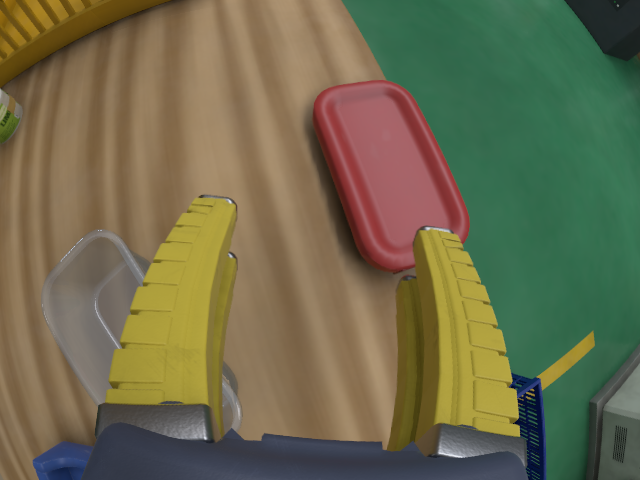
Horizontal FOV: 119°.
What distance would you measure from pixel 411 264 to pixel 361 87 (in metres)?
0.160

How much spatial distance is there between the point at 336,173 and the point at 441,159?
93 mm

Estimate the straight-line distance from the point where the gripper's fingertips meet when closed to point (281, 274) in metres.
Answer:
0.093

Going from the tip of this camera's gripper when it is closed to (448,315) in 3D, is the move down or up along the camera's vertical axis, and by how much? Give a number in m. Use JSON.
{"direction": "down", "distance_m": 0.017}

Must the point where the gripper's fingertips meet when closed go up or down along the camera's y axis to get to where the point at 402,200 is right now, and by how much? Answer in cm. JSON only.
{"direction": "up", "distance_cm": 3.8}

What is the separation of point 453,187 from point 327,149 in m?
0.108

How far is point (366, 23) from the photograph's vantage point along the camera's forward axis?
1167 mm

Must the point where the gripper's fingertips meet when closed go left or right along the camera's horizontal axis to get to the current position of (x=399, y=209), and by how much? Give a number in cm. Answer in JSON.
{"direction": "right", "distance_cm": 6.0}

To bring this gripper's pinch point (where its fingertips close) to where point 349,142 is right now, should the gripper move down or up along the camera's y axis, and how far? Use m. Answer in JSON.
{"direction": "up", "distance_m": 0.086}

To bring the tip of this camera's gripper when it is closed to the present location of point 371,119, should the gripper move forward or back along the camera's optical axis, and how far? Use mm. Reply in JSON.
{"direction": "forward", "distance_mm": 100}

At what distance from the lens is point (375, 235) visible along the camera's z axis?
220mm

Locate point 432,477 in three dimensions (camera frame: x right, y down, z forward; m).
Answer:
(0.021, 0.043, 0.042)

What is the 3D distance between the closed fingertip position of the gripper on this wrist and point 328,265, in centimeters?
9.2

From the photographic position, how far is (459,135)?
110.8cm

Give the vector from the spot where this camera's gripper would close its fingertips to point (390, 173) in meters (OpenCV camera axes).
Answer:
(0.055, -0.060, 0.090)

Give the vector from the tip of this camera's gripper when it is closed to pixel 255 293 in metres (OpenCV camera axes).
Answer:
(-0.050, 0.034, 0.082)

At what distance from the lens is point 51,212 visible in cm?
21.7

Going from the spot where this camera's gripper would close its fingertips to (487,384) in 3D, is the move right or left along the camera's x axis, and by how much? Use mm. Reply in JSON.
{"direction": "right", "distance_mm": 42}

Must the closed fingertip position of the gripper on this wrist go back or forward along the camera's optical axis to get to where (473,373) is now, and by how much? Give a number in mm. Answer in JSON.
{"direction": "back", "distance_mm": 78}

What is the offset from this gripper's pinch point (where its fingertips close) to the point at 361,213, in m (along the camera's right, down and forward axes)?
(0.029, -0.026, 0.076)
